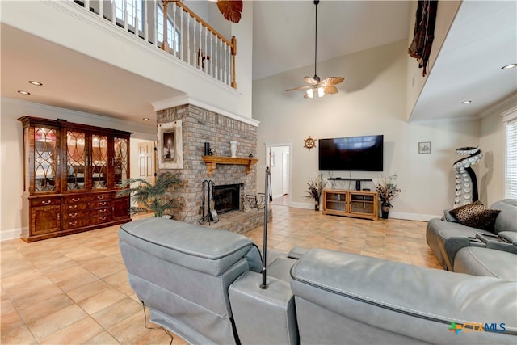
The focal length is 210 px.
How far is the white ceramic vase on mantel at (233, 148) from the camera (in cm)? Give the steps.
Endpoints: (233, 140), (234, 157)
Physical size ~ 34.2 cm
Size in the image = sqrt((234 - 233)**2 + (157 - 140)**2) = 17 px
Depth = focal length * physical size / size in the image = 210 * 34.2 / 17 = 422.5 cm
